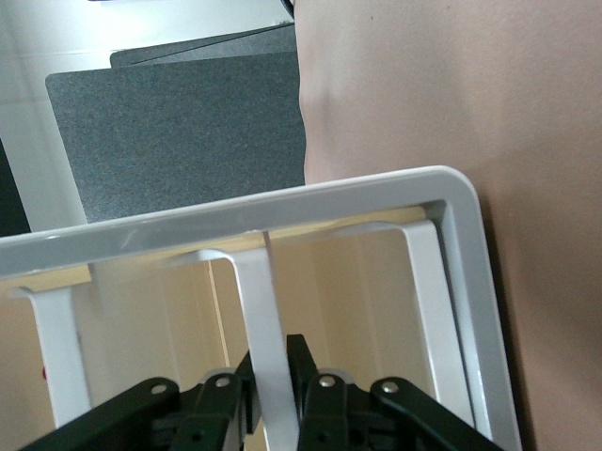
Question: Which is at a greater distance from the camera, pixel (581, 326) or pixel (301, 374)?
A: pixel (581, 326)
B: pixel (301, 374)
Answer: B

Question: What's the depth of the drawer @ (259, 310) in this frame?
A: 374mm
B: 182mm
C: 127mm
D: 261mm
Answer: C

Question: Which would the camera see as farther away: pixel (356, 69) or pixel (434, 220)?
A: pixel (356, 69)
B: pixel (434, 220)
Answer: A

